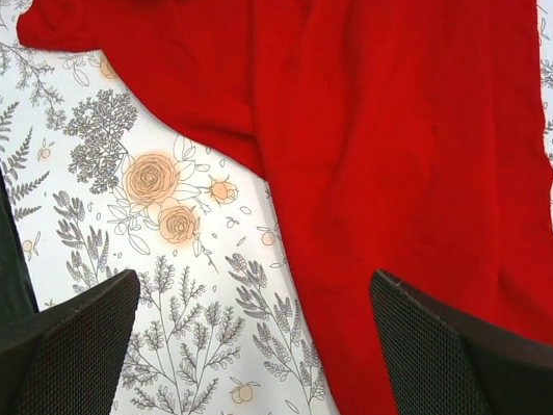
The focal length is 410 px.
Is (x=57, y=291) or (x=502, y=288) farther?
(x=57, y=291)

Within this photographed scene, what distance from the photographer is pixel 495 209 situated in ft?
0.79

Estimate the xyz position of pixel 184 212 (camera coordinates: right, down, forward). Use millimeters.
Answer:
(-65, 4, 285)

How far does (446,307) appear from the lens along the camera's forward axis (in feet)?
0.36

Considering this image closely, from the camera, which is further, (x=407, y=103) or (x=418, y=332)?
(x=407, y=103)

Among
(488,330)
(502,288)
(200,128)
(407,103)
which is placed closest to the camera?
(488,330)

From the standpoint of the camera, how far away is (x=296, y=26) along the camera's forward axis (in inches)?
12.02

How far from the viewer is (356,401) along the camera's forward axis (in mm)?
230

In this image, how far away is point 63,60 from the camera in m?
0.33

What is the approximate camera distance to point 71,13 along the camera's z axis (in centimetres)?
33.1

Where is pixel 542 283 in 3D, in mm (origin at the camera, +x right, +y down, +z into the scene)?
(152, 44, 237)

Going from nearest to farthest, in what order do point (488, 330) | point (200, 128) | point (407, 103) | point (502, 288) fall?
1. point (488, 330)
2. point (502, 288)
3. point (407, 103)
4. point (200, 128)

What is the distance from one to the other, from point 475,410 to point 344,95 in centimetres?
22.8

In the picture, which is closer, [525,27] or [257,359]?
[257,359]

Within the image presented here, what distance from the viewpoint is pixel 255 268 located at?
27.0 centimetres

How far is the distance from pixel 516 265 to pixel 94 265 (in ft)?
0.89

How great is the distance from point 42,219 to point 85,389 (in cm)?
23.4

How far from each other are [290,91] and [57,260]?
0.20 metres

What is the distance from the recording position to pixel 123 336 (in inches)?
5.03

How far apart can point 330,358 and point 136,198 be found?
0.565 feet

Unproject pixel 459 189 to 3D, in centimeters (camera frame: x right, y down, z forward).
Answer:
(11.0, -1.0, 25.1)

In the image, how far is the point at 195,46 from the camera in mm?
316

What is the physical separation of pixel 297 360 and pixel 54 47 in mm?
310
